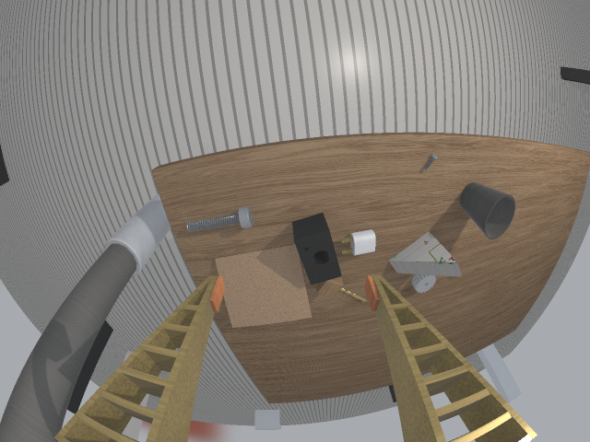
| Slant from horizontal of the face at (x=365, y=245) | 1 degree |
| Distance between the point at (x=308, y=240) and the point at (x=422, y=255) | 0.212 m |
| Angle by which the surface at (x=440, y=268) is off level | 46 degrees |
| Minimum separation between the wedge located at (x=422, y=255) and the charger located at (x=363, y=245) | 0.058 m |
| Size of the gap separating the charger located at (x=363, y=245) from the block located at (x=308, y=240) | 0.011 m |
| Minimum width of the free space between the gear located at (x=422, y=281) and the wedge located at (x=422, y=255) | 0.035 m |
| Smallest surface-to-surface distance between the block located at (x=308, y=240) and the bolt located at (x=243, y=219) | 0.059 m |
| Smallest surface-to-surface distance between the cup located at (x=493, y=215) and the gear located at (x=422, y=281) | 0.139 m |
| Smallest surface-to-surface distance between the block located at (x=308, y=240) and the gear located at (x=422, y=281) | 0.193 m |
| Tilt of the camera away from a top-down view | 28 degrees |
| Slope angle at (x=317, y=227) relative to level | 90 degrees |
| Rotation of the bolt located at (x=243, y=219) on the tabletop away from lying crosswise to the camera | 9 degrees |
